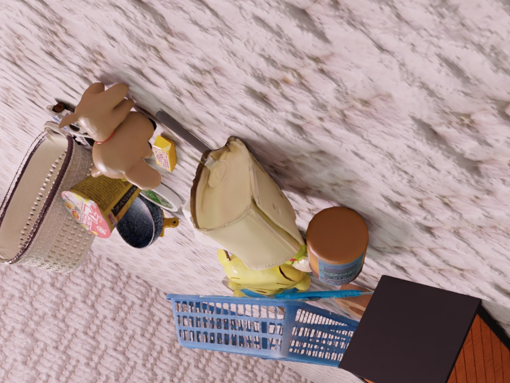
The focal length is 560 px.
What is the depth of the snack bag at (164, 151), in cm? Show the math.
Edges: (161, 135), (167, 171)
Physical span parallel to the image plane ≈ 4.9 cm
Apparent span = sqrt((167 - 161)^2 + (171 - 135)^2) = 36 px
Depth = focal length * physical span / apparent span = 560 * 4.9 / 36 = 76.2 cm
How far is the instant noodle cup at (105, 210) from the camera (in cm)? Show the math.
Edges: (62, 191), (114, 228)
Physical span parallel to the image plane ≈ 10.2 cm
Apparent span = sqrt((114 - 62)^2 + (228 - 191)^2) = 64 px
Depth = focal length * physical span / apparent span = 560 * 10.2 / 64 = 89.2 cm
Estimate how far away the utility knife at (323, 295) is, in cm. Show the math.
Edges: (273, 297), (372, 293)
Physical span parallel to the image plane ≈ 15.5 cm
Apparent span = sqrt((372 - 273)^2 + (297 - 293)^2) = 99 px
Depth = focal length * physical span / apparent span = 560 * 15.5 / 99 = 87.7 cm
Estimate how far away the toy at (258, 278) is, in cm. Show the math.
Edges: (218, 260), (311, 282)
Physical span parallel to the image plane ≈ 16.1 cm
Apparent span = sqrt((311 - 218)^2 + (282 - 260)^2) = 96 px
Depth = focal length * physical span / apparent span = 560 * 16.1 / 96 = 93.9 cm
